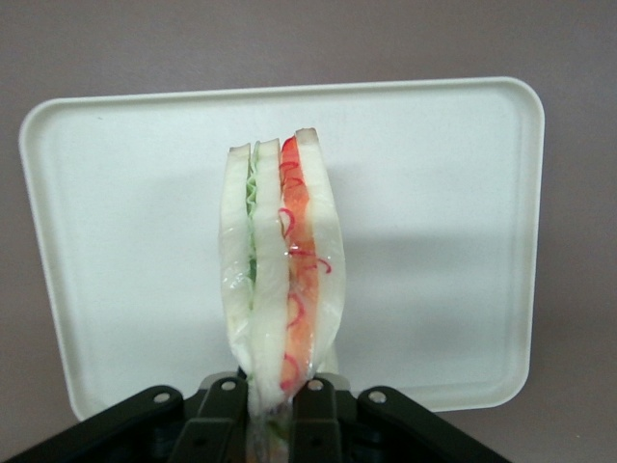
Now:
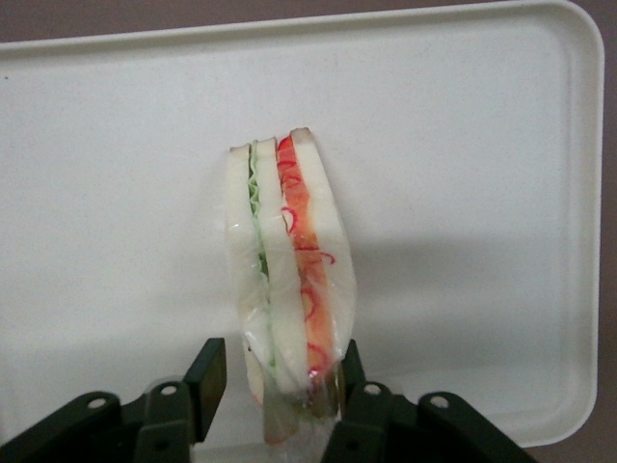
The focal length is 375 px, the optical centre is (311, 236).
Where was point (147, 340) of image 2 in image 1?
[193, 315]
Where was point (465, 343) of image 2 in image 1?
[432, 329]
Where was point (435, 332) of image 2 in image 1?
[409, 319]
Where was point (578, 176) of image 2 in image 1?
[524, 207]
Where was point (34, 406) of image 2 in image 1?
[108, 360]
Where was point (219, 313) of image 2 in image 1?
hidden
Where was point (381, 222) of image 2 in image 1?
[373, 235]
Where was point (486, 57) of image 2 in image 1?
[458, 116]
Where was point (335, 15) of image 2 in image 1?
[345, 82]
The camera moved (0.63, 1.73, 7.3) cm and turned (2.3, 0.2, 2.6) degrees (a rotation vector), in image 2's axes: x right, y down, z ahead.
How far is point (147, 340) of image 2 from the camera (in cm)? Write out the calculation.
Match in image 1: (193, 315)
Lens distortion: small
Corrected for the turn = (193, 315) rotated by (-2.3, -0.2, -2.6) degrees = (195, 336)
Shift in x = 195 − 147 = 48 px
Pixels from centre = 195 − 311 = -116 px
Depth = (focal length × move right − pixels from centre × move ahead) / shift = (375 × 0.63 − (-116) × 7.3) / 48 = (236.25 − (-846.8)) / 48 = 1083.05 / 48 = 22.6 cm
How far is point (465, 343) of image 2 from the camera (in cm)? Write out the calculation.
Match in image 1: (432, 329)
Lens distortion: small
Corrected for the turn = (432, 329) rotated by (-2.3, -0.2, -2.6) degrees = (436, 339)
Shift in x = 436 − 465 = -29 px
Pixels from centre = 436 − 311 = 125 px
Depth = (focal length × move right − pixels from centre × move ahead) / shift = (375 × 0.63 − 125 × 7.3) / (-29) = (236.25 − 912.5) / (-29) = -676.25 / (-29) = 23.3 cm
